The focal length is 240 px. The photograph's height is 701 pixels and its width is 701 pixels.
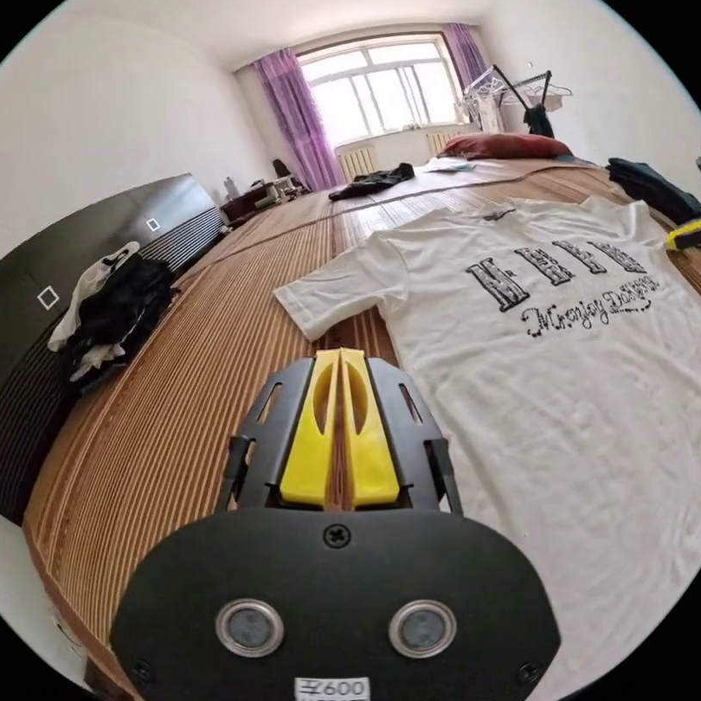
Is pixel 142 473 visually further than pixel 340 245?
No

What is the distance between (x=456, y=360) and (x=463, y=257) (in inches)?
9.08

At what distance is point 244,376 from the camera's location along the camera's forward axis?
1.087 ft

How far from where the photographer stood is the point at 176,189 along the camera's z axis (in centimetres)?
138.3

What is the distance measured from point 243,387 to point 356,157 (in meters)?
4.98

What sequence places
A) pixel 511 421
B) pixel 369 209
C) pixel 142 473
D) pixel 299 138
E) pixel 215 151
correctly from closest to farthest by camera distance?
pixel 511 421
pixel 142 473
pixel 369 209
pixel 215 151
pixel 299 138

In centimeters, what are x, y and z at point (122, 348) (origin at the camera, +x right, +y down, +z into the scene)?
(-66.1, -0.8, 51.6)

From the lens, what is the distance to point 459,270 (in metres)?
0.35

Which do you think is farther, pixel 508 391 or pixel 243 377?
pixel 243 377

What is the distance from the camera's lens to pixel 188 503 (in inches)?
8.06

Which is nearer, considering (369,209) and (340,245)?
(340,245)

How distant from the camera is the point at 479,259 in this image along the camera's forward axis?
36.1 cm

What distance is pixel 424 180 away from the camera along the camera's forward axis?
93.6 centimetres

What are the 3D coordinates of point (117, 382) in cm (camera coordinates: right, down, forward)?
(-63.9, 8.9, 47.4)

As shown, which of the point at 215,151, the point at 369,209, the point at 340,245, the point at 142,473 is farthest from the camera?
the point at 215,151

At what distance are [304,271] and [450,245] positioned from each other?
31.7 cm

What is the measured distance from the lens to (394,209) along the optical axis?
687 millimetres

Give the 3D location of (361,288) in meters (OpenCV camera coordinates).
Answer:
(0.018, -0.103, 0.397)

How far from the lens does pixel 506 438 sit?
171 mm

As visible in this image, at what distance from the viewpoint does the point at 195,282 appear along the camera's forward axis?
0.84 m

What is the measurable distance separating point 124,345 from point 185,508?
605mm

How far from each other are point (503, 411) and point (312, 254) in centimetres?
55.0

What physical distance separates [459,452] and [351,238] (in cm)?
56.4
